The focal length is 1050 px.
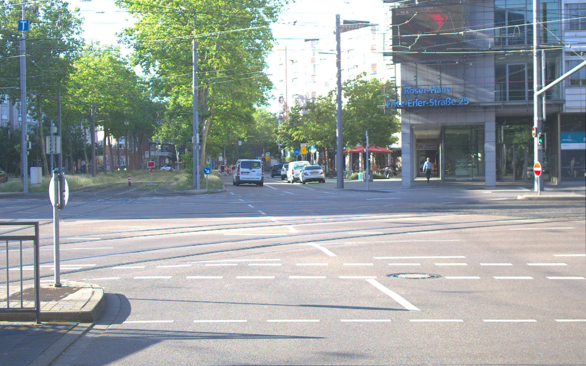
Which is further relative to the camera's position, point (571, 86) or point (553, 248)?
point (571, 86)

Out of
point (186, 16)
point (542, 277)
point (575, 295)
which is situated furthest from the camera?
point (186, 16)

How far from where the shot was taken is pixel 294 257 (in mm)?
17478

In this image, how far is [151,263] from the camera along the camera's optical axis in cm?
1689

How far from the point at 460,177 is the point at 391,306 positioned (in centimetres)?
6190

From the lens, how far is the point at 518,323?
10.1 metres

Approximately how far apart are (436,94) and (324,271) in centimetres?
4966

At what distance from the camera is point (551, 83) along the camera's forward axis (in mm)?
57804

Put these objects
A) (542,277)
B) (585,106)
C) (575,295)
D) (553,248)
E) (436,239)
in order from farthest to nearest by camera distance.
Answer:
(585,106)
(436,239)
(553,248)
(542,277)
(575,295)

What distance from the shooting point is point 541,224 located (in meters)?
25.4

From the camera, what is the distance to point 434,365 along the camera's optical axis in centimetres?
806

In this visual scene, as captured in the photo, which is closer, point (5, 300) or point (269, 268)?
point (5, 300)

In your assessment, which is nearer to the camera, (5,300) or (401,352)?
(401,352)

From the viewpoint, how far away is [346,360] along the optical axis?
323 inches

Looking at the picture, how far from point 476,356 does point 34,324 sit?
169 inches

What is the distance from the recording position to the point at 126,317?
10677mm

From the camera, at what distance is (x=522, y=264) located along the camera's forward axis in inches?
636

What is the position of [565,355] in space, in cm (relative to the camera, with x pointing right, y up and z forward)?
(223, -142, 851)

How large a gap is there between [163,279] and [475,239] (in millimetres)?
8402

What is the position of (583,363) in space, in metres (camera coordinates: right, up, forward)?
(2.27, -1.42, 8.12)

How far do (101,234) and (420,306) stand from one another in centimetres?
1356

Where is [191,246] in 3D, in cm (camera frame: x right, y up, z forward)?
(-193, -130, 2028)

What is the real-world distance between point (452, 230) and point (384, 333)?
14.7m
